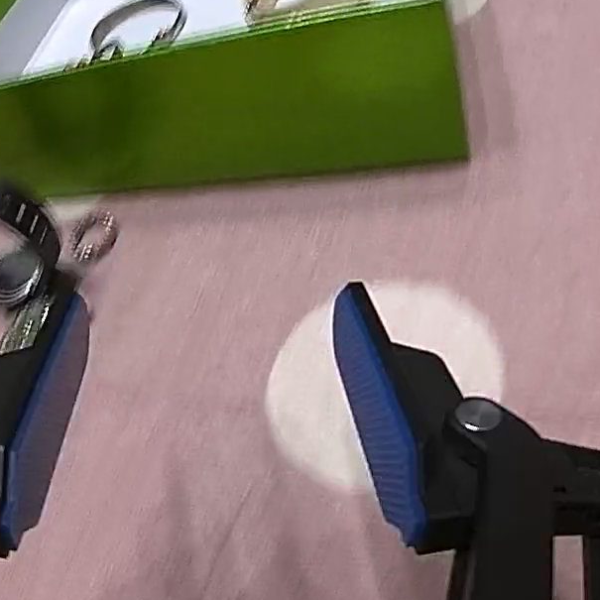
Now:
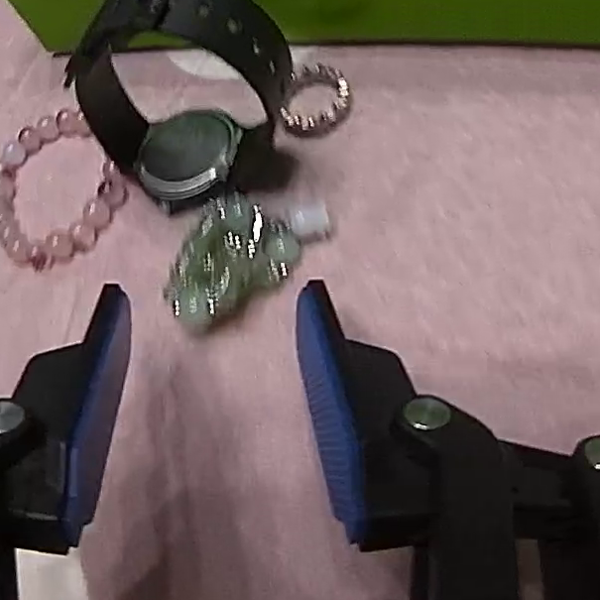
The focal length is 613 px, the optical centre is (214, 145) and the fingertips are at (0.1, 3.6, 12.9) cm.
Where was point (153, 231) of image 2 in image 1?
out of view
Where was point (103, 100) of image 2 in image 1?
out of view
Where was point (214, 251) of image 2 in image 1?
[20, 334]
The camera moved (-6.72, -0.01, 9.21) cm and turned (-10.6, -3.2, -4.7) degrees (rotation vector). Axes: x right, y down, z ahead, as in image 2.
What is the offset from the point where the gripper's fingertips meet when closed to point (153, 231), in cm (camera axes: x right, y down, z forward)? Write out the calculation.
Match in image 1: out of view, so can't triangulate
Estimated depth: about 17.0 cm
Right of the camera = (x - centre x) * depth / focal length = (153 - 214) * 17.0 / 613 = -1.7 cm
Down from the camera = (y - centre y) * depth / focal length = (231 - 145) * 17.0 / 613 = 2.4 cm
Offset = (right, down, depth) - fingertips = (-1.7, 2.4, 17.0) - (0.1, 3.6, 12.9) = (-1.8, -1.2, 4.1) cm
Between the fingers? no
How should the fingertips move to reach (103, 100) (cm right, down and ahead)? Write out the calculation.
Match in image 1: out of view, so can't triangulate
Estimated depth: about 15.9 cm
Right of the camera = (x - centre x) * depth / focal length = (103 - 214) * 15.9 / 613 = -2.9 cm
Down from the camera = (y - centre y) * depth / focal length = (100 - 145) * 15.9 / 613 = -1.2 cm
Offset = (right, down, depth) - fingertips = (-2.9, -1.2, 15.9) - (0.1, 3.6, 12.9) = (-3.0, -4.8, 3.0) cm
Between the fingers? no
